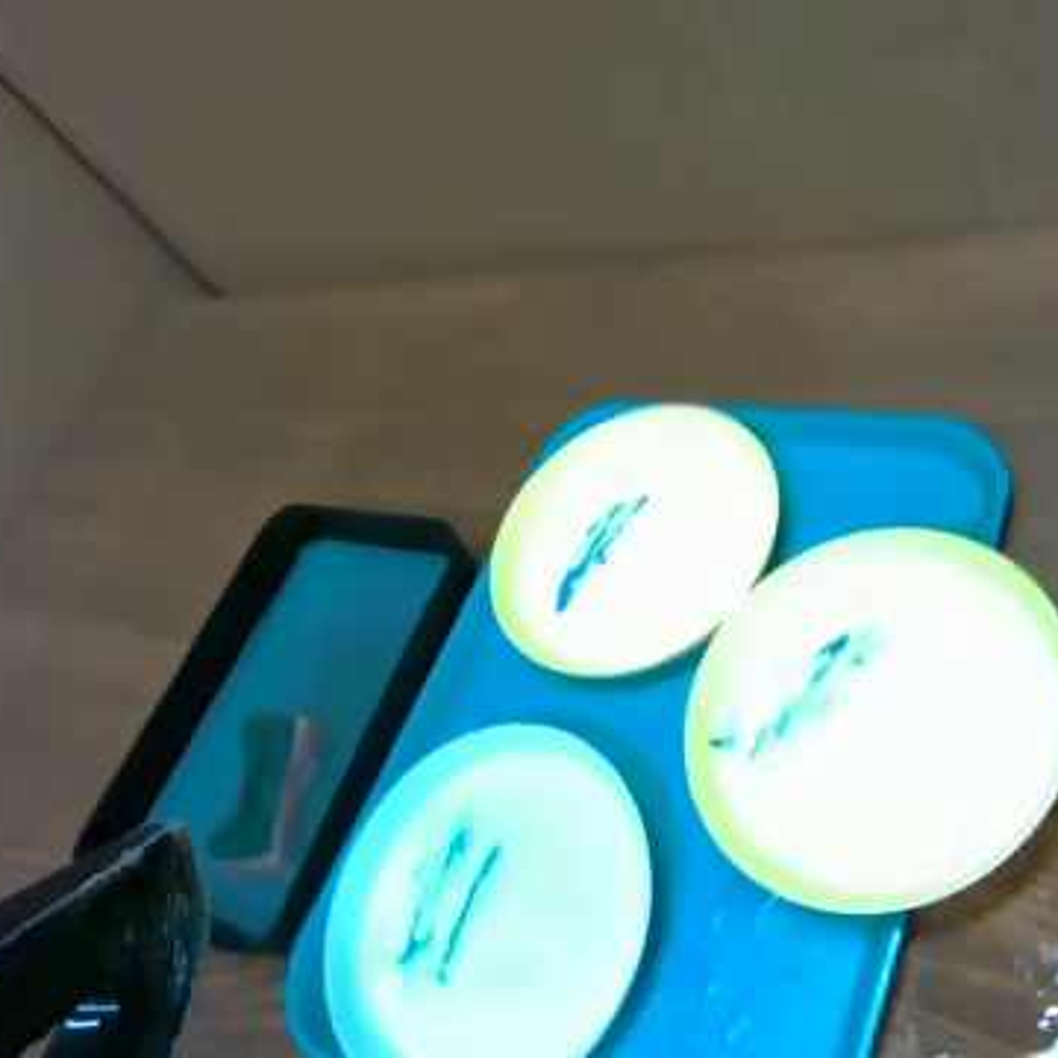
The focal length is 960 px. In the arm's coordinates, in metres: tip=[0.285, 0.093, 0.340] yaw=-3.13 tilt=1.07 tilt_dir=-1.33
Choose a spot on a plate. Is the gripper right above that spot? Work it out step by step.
Plate: at (886, 680)
Where the gripper would land: below the image
Gap right in the image ≈ -0.023 m
Gap up in the image ≈ 0.173 m
Image right, in the arm's axes = (cos(yaw), sin(yaw)) = (cos(-3.13), sin(-3.13)) = (-1.000, -0.012)
Image up, in the arm's axes = (-sin(yaw), cos(yaw)) = (0.012, -1.000)
Move = gap right * image right + gap up * image up = -0.023 * (-1.000, -0.012) + 0.173 * (0.012, -1.000) = (0.025, -0.173) m
Goal = tip + move = (0.285, 0.093) + (0.025, -0.173) = (0.310, -0.080) m
Length of the move = sqrt(0.025^2 + (-0.173)^2) = 0.175 m
Lined up (within 0.02 m)? 0.175 >= 0.02, so no
